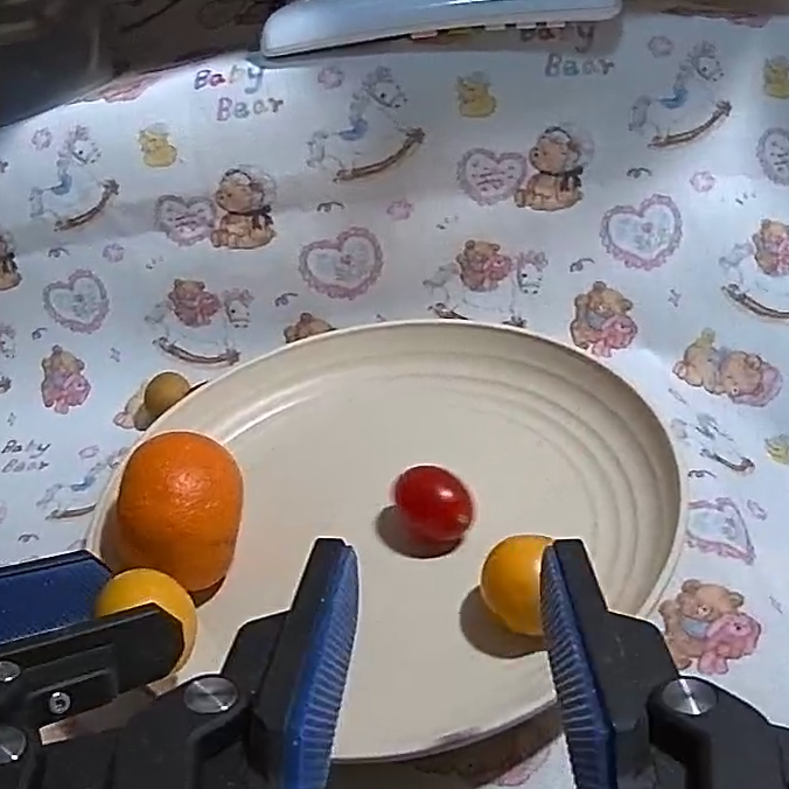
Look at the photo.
<question>For the small yellow fruit at (510, 574), the stationary target, which direction must the orange at (180, 484) be moved horizontally in the image? Format: JSON</question>
<answer>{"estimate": "right"}</answer>
<question>Given a maximum jaw aperture of 4.3 centimeters, is the red tomato at (433, 501) narrow enough to be grasped between the jaws? Format: JSON</question>
<answer>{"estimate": true}</answer>
<question>In the photo, is the red tomato at (433, 501) further right or further left than the orange at (180, 484)? Format: JSON</question>
<answer>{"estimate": "right"}</answer>
